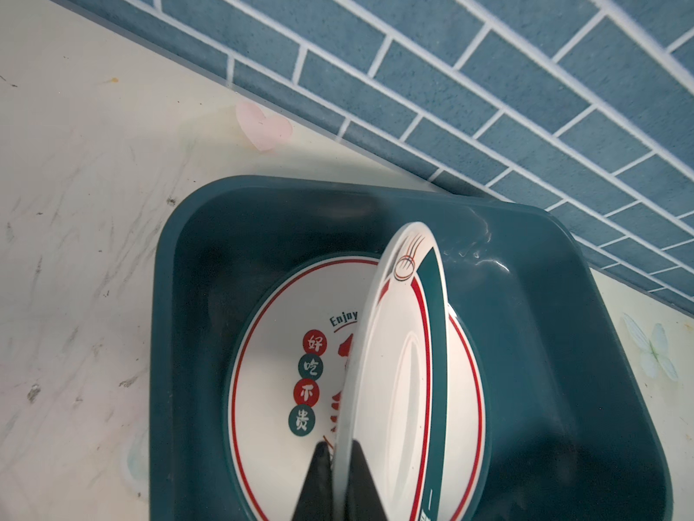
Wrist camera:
Relative to the point at (x=286, y=476), how far back does the point at (x=352, y=138) sit in centimetres? 17.9
Tell me how far into the scene the point at (x=28, y=83) sits, measured from the camera. Give it in centimetres. 20.7
What depth does the camera see the point at (x=288, y=96) at in centimetres? 31.2
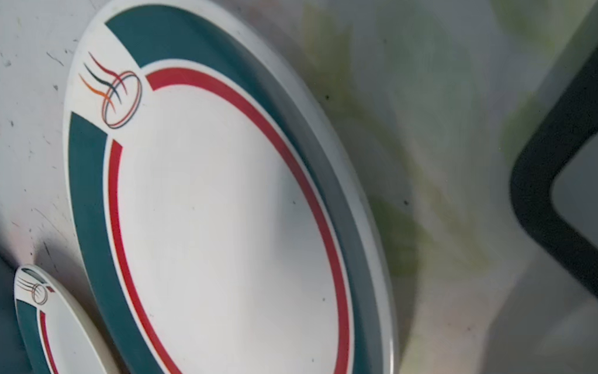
Relative to the point at (x=396, y=155), how far back does the point at (x=236, y=196) sit in centimetres? 4.0
Tell me how far into the scene the point at (x=494, y=208) sits, measured from the camera. Give it in centimetres. 8.9
What depth does the camera see the point at (x=425, y=267) at in centimetres? 10.4
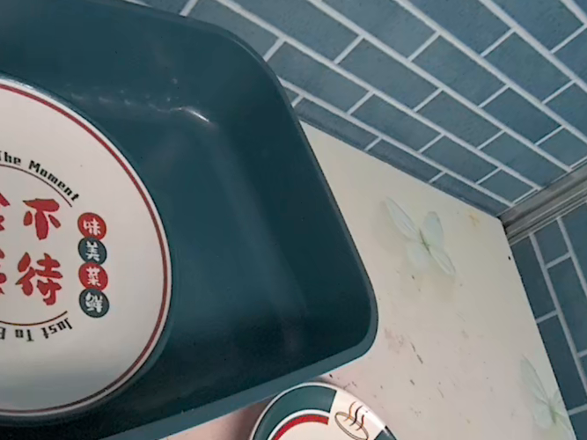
Relative to the point at (x=40, y=21), how far back does the point at (x=338, y=181) sit in centimetres? 25.9
Tell me how far into the scene the point at (x=385, y=150) sits, measured from the camera. Give it in centimetres. 75.0
What depth does the camera see the point at (x=404, y=114) at in centimetres? 70.1
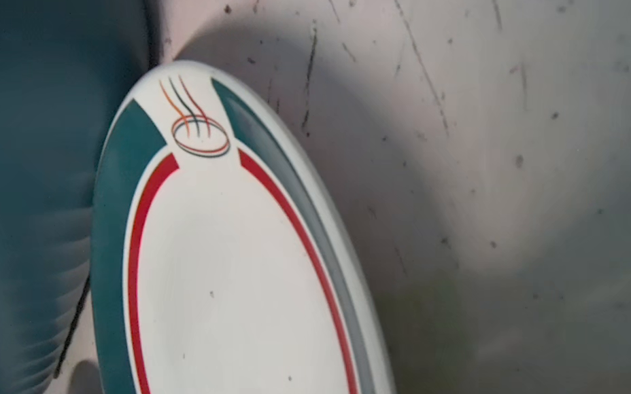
Relative to the point at (x=593, y=303), how far back does the point at (x=81, y=83) sit in centimetres? 9.9
Tell me how far into the scene the point at (x=587, y=26) sits, measured from the camera. Give it in centimetres. 7.4
What depth does the camera see the point at (x=184, y=263) at in centimetres? 17.3
